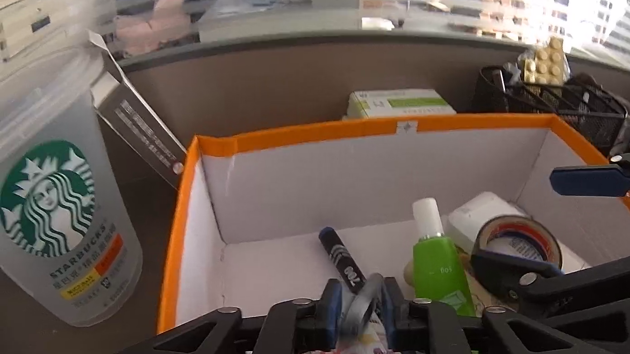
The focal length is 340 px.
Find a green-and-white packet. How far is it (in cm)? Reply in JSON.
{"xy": [399, 103], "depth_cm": 31.5}
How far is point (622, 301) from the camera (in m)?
0.083
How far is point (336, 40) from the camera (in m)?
0.286
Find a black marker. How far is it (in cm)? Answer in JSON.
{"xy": [342, 261], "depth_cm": 24.3}
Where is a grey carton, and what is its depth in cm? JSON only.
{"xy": [136, 128], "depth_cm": 19.2}
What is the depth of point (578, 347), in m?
0.063
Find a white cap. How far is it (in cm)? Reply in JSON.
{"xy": [428, 218], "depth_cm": 20.3}
